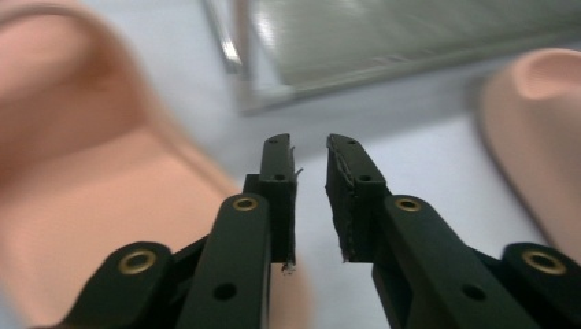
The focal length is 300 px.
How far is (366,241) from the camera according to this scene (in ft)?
0.280

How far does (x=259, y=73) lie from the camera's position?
0.212 metres

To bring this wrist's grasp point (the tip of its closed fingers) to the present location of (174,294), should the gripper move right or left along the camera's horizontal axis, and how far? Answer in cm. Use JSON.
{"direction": "left", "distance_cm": 3.4}

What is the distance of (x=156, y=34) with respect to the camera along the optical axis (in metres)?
0.224

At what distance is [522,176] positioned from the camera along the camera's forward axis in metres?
0.170

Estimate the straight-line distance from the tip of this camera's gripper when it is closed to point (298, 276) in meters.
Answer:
0.061

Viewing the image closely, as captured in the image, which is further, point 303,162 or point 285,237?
point 303,162

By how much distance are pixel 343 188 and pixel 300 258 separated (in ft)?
0.239

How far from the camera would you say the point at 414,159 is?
0.185 metres

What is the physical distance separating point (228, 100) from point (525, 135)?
0.178m

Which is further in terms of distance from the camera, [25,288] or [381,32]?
[381,32]

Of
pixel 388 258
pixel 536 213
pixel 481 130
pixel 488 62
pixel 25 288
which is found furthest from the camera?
pixel 488 62

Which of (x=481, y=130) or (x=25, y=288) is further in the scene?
(x=481, y=130)

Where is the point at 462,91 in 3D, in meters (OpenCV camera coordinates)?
(0.128, -0.055, 0.220)

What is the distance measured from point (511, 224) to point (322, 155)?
0.375ft

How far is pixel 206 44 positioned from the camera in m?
0.223

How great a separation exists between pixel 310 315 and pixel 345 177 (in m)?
0.082

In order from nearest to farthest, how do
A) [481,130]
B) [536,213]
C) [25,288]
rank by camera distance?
[25,288] → [536,213] → [481,130]

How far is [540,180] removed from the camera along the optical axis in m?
0.162

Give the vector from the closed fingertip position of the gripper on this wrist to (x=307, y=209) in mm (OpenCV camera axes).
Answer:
(-1, 22, 51)

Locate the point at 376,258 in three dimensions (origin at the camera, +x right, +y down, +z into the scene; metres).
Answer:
(0.024, 0.026, 0.083)

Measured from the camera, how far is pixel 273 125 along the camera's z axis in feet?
0.622

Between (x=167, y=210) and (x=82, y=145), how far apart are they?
6.6cm

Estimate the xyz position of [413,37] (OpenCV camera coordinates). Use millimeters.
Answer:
(102, -106, 246)

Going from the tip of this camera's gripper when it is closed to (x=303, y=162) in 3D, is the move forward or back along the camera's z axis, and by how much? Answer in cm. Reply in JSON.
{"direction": "forward", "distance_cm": 6.6}

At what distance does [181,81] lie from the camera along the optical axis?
0.202 m

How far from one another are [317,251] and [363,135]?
82 mm
